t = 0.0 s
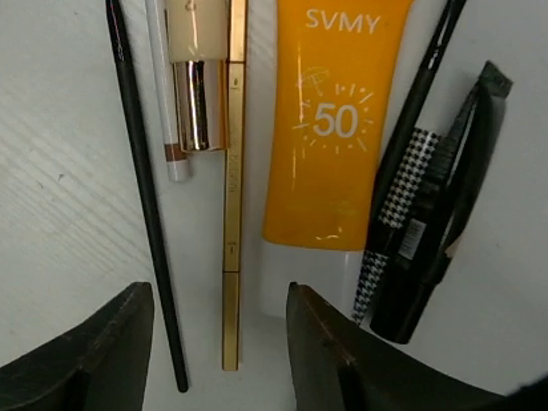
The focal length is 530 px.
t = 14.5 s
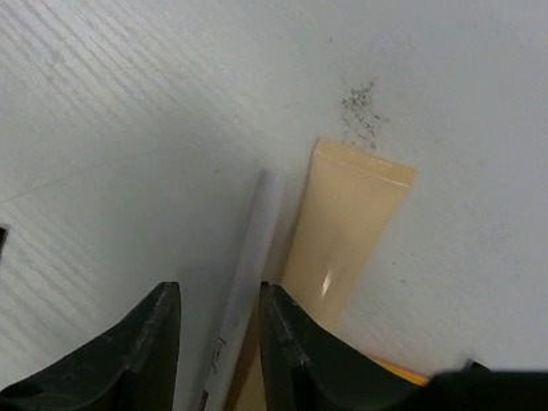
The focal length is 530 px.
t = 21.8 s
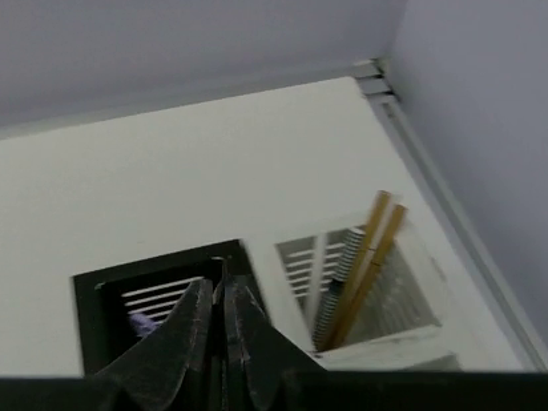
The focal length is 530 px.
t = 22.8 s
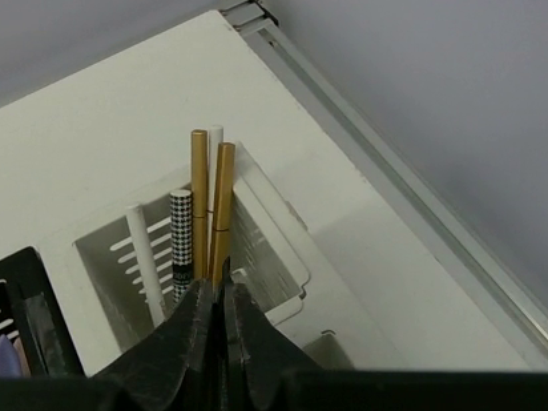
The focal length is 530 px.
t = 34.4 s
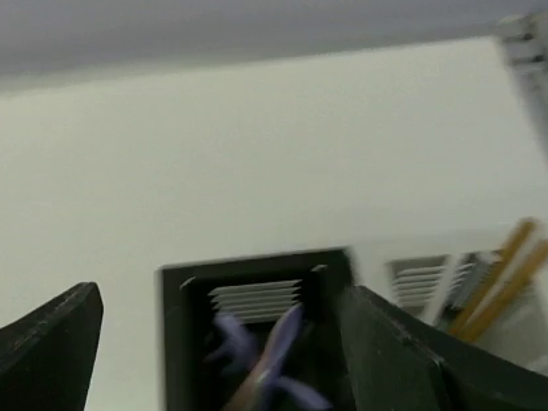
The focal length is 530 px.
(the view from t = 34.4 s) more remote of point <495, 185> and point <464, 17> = point <464, 17>
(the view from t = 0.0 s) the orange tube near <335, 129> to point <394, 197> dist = 3.5 cm
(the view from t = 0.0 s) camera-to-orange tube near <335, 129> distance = 17.0 cm
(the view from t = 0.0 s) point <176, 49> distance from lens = 16.3 cm
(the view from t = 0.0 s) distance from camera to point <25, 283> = 18.8 cm
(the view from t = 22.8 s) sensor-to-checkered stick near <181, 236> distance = 23.6 cm
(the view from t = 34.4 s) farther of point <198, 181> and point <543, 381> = point <198, 181>
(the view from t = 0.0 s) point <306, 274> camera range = 17.9 cm
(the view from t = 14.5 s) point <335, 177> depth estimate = 15.8 cm
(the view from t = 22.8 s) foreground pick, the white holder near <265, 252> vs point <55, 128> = the white holder near <265, 252>
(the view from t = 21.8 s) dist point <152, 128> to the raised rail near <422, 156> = 29.1 cm
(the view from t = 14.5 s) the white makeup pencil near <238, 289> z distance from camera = 15.5 cm
